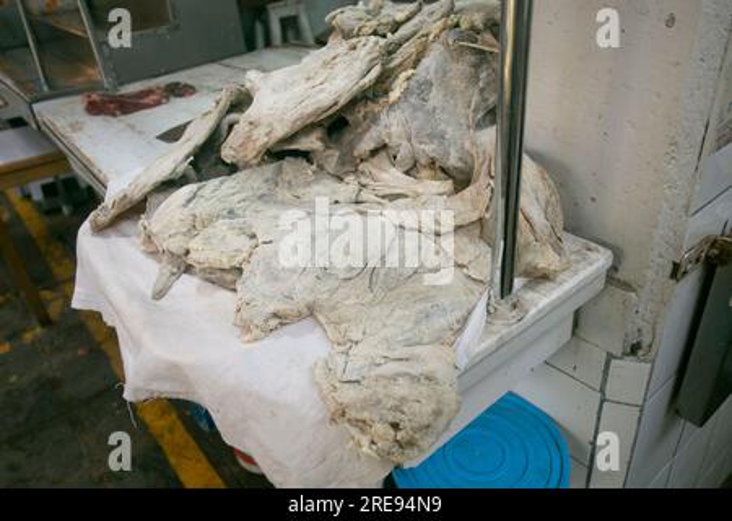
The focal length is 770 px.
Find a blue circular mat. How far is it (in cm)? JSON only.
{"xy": [496, 453], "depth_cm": 137.0}
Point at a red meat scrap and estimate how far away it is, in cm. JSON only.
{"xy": [135, 100], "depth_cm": 217.0}
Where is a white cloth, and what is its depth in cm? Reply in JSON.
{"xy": [223, 365], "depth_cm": 106.6}
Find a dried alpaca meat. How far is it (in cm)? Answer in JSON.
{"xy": [342, 300], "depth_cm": 110.2}
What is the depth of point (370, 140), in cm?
129.4
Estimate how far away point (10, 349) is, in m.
2.411
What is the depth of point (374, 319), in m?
1.078
